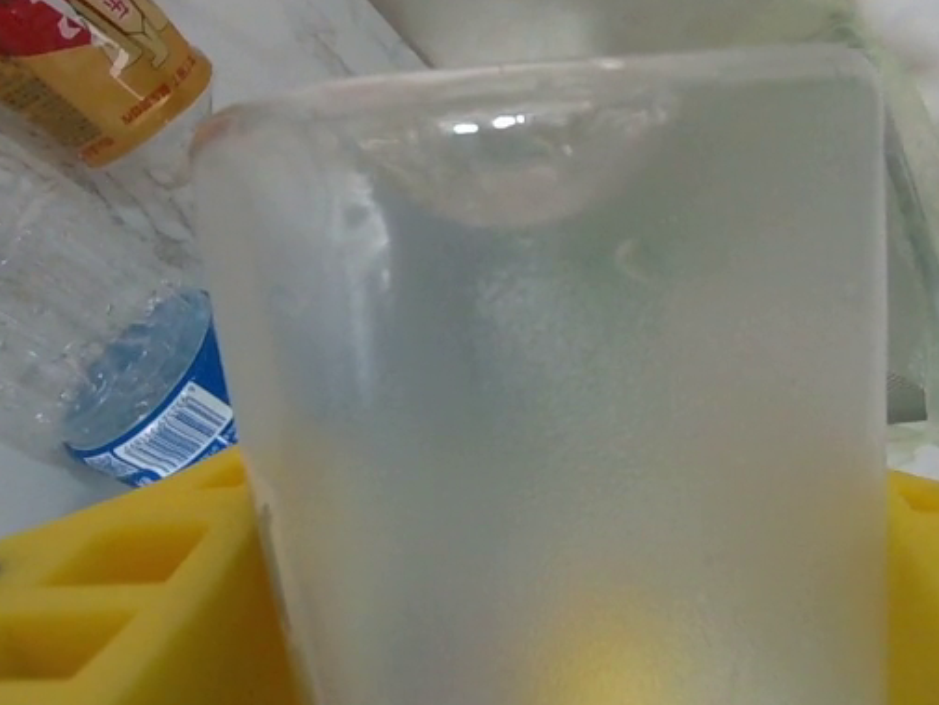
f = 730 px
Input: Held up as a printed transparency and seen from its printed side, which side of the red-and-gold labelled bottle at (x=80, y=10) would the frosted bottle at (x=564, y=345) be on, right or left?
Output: Right.
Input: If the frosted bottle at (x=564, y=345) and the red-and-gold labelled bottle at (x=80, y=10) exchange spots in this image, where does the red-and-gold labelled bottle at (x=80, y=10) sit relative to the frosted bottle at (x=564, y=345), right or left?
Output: Right.
